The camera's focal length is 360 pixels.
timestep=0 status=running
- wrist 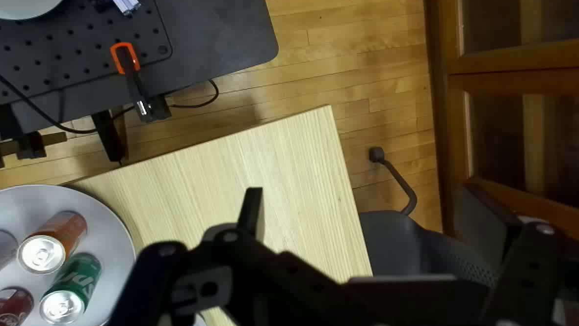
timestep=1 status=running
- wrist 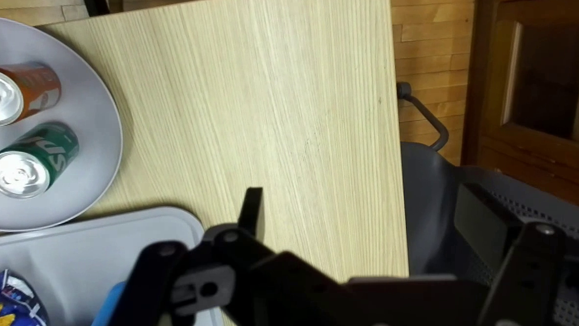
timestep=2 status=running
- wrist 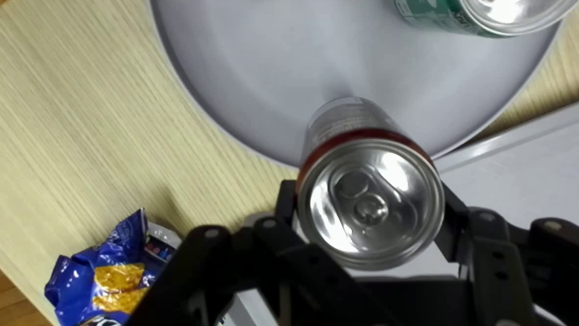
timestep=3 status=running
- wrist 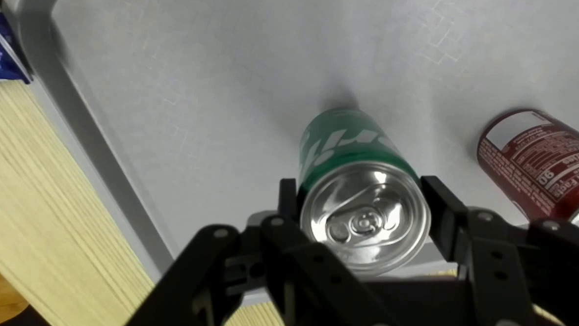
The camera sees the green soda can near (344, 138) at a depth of 171 mm.
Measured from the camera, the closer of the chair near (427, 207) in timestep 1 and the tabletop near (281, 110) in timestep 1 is the tabletop.
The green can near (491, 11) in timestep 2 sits 141 mm from the camera.
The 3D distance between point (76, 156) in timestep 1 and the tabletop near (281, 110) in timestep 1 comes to 276 mm.
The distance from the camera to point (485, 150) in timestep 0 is 1236 mm.
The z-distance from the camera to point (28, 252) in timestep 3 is 341 mm.
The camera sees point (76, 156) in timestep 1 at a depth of 469 mm.
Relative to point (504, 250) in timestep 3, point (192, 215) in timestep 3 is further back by 214 mm.
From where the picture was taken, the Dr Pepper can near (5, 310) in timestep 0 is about 515 mm away.
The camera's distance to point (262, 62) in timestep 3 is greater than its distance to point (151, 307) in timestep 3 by 161 mm.
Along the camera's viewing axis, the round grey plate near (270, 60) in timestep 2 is 252 mm out.
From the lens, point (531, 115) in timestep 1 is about 1091 mm away.
